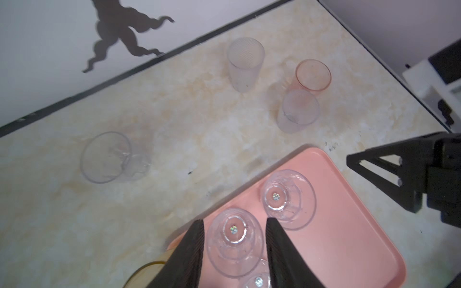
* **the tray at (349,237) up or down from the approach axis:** down
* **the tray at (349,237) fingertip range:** 34.1 centimetres
